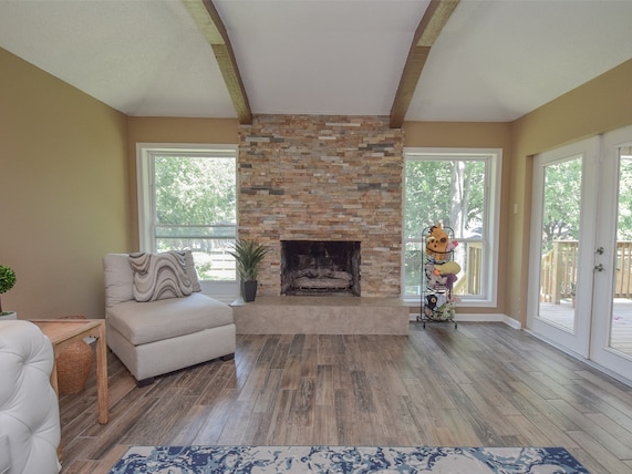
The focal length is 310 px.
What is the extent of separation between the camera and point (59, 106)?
2.95m

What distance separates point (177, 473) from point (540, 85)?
4332 mm

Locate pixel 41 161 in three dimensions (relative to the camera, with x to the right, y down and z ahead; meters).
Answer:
(-2.35, -0.65, 2.76)

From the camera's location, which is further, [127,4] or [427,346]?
[427,346]

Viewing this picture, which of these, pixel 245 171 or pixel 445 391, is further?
pixel 245 171

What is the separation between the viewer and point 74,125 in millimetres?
3136

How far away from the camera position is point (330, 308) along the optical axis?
3.59 metres

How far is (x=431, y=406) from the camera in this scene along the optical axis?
217 centimetres

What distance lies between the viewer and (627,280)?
257 centimetres

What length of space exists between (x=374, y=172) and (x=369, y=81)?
3.44 feet

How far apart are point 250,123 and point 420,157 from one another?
2.22m

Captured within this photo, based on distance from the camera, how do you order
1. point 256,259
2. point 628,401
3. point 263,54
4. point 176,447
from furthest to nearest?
point 256,259 > point 263,54 > point 628,401 > point 176,447

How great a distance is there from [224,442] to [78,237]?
2564mm

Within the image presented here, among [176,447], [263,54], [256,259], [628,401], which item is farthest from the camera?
[256,259]

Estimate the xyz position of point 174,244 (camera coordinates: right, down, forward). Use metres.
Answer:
(-1.88, 0.09, 4.24)

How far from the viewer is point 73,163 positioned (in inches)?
123

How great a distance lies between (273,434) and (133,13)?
335 cm

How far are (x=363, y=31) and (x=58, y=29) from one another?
248 centimetres

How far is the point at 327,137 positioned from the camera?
12.9 feet

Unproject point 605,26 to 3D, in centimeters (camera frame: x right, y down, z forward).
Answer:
(217, -158, 227)

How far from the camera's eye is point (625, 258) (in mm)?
2589

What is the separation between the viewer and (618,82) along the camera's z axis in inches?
97.5

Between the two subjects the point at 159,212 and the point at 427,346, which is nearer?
the point at 427,346
